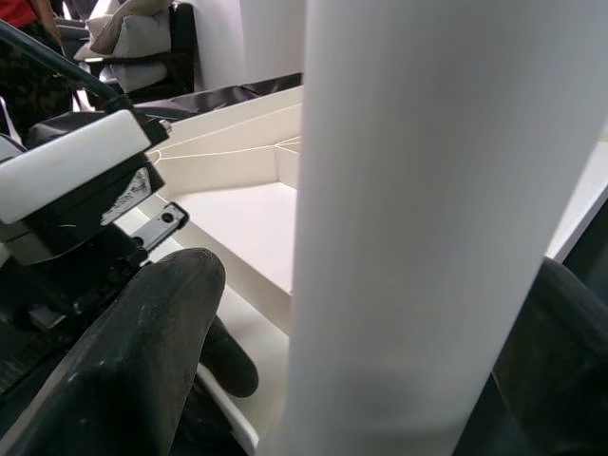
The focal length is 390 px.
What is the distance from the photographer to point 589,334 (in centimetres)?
6.1

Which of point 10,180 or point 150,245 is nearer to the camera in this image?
point 10,180

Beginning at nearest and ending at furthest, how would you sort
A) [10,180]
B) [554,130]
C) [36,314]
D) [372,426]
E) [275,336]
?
[554,130], [372,426], [10,180], [36,314], [275,336]

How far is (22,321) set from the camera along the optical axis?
0.14m

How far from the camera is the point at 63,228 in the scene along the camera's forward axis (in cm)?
10.8

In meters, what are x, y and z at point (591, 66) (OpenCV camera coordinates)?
(0.034, -0.019, 0.044)

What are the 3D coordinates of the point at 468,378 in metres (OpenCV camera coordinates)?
(0.030, 0.028, 0.069)

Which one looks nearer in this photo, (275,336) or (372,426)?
(372,426)

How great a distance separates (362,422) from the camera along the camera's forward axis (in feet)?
0.23

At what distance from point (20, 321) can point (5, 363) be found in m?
0.02

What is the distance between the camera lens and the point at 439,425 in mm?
71

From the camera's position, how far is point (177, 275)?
76 mm

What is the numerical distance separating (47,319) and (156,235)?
2.17 inches

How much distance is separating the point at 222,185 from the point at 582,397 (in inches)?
12.87

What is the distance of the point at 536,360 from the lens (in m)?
0.07

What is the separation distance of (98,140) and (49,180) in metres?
0.02

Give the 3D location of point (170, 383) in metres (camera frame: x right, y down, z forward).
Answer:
(-0.022, 0.026, 0.062)

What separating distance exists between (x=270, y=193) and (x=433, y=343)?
0.29 meters

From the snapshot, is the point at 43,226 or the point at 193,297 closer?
the point at 193,297

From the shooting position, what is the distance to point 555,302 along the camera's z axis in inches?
2.64

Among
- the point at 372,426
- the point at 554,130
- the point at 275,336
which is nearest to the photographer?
the point at 554,130

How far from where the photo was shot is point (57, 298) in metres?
0.14

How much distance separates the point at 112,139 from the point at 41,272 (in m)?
0.06
